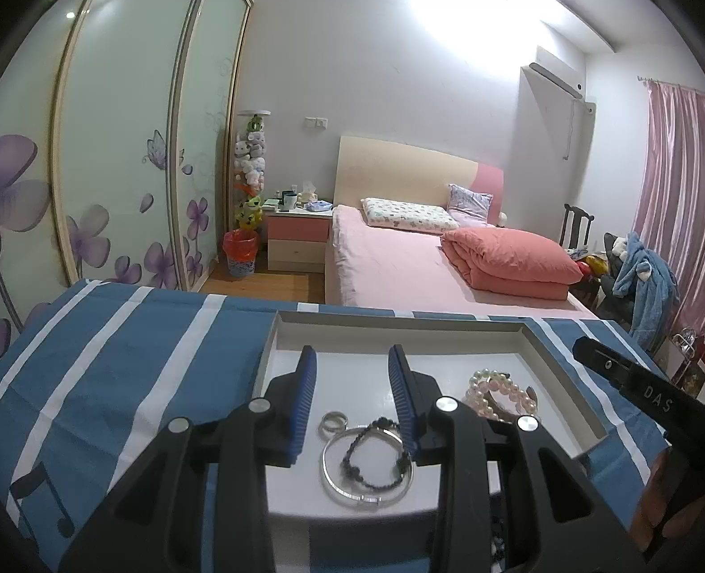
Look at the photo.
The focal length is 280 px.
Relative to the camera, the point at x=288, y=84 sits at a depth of 1645 mm.
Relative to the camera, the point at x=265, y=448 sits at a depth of 62 mm.
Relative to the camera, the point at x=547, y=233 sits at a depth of 2418 mm.
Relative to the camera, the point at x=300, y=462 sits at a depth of 172 mm.
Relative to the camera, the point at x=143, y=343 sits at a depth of 242 mm.
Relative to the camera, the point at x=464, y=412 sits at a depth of 70 mm.
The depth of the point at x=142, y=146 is 811 mm.
